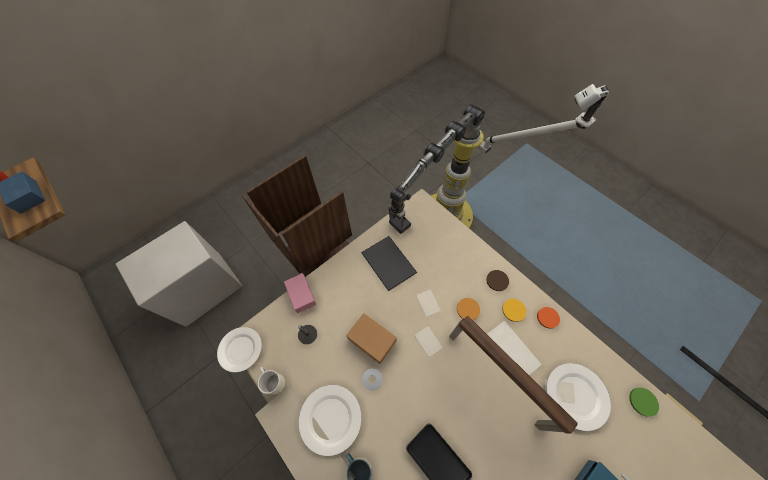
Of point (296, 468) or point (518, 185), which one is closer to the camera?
point (296, 468)

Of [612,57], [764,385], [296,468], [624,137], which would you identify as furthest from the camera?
[624,137]

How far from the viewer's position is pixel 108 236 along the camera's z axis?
8.065 feet

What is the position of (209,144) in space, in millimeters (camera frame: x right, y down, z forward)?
(-1322, -724, 2514)

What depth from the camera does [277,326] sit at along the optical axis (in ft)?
5.18

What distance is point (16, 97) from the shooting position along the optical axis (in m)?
1.64

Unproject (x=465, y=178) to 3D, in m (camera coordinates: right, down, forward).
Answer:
(0.524, -0.396, 2.135)

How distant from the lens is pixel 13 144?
1.75 meters

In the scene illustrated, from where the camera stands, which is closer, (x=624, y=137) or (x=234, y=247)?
(x=234, y=247)

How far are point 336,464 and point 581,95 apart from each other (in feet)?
5.57

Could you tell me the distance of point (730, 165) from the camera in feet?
7.67

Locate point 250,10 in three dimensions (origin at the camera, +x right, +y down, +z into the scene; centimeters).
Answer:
(-84.1, -144.6, 209.0)

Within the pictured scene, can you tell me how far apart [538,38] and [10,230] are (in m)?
3.54

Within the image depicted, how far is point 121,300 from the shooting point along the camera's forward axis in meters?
2.38

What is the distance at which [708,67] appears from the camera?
2.12m

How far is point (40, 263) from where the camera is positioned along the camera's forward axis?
7.091ft

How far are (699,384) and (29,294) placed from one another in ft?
13.15

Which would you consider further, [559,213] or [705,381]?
[559,213]

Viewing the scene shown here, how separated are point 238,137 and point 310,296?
1.72 m

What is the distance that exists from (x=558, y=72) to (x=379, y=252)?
2.42m

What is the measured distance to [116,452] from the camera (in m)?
1.64

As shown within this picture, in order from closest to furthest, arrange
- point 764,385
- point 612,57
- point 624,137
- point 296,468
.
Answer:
point 296,468, point 764,385, point 612,57, point 624,137

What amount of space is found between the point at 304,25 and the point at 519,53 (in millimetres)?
1919
